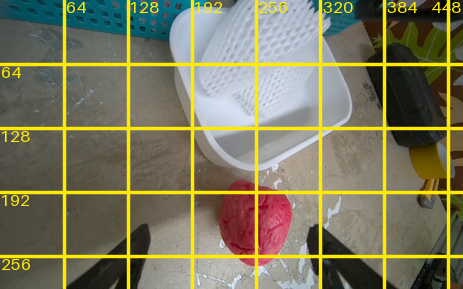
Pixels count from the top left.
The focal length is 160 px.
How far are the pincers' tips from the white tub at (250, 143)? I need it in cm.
14.1
